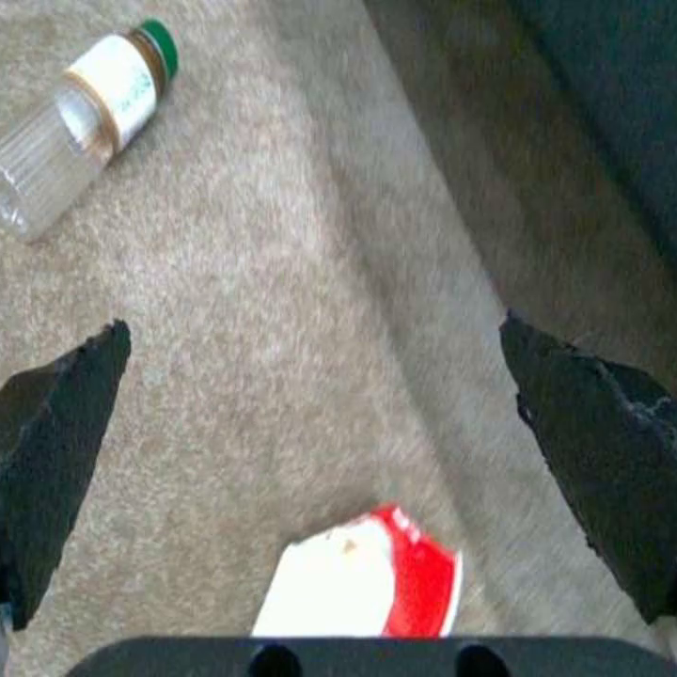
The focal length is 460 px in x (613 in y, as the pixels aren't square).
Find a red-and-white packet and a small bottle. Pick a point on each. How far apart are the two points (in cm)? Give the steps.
Red-and-white packet: pixel (354, 574), depth ≈ 28.4 cm
Small bottle: pixel (43, 163), depth ≈ 32.1 cm
Gap across the image ≈ 29.6 cm
Depth gap = 32.1 - 28.4 = 3.7 cm
Total distance = √(gap across the image² + depth gap²) = √(29.6² + 3.7²) = 29.8 cm
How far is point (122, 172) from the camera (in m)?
0.368
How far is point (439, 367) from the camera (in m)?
0.394
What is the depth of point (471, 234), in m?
0.459
